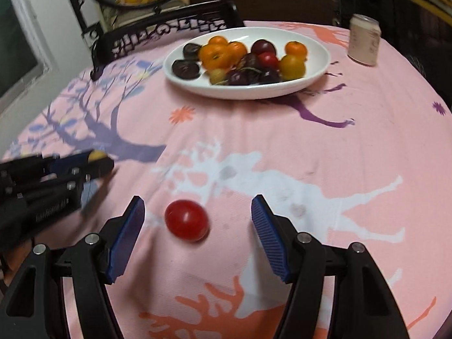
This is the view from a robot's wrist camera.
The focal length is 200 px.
When passing the tomato at x=293, y=68 over to the red tomato-like fruit at x=186, y=219, does the object travel rightward in the photo? no
For someone opposite the camera, to bring the tomato at x=293, y=68 closer to the red tomato-like fruit at x=186, y=219, should I say move it to your right or left? right
Suppose a robot drags the plate at x=318, y=61 a little to the left. Relative to the image, is that away from the centre or toward the centre? toward the centre
Assuming grippers parked at each side edge of the image and the closer one picks things up, will the left gripper pick up the plate at x=318, y=61? no
Does reaching the red tomato-like fruit at x=186, y=219 with the camera take a longer move than reaching the tomato at x=293, y=68? no
Reading the image line by line, starting at the top like a page of text, which of the red tomato-like fruit at x=186, y=219 or the tomato at x=293, y=68 comes earlier? the tomato
